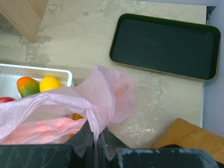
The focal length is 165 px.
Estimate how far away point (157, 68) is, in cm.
50.4
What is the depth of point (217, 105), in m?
0.45
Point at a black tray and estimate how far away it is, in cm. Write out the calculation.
Location: (166, 45)
Edges: (114, 34), (219, 55)
Size in the image = √((219 − 114)² + (55 − 34)²) = 107 px
Actual size ≈ 32.0 cm
Depth = focal length × actual size / size in the image = 165 × 32.0 / 107 = 49.3 cm
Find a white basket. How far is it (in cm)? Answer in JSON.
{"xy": [2, 70], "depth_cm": 52.5}
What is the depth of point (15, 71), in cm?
51.6
